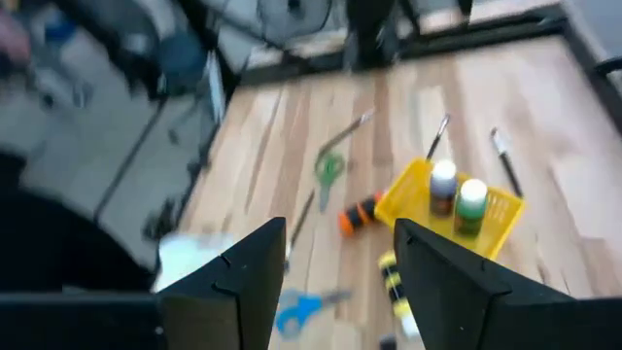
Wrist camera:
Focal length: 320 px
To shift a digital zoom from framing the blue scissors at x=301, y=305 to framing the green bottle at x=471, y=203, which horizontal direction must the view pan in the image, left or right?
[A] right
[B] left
[A]
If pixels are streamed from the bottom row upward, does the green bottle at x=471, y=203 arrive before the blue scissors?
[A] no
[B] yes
[A]
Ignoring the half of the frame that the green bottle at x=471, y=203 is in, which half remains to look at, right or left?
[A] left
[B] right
[A]
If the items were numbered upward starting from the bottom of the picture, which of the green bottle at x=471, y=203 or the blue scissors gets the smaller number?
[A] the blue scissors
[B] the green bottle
[A]
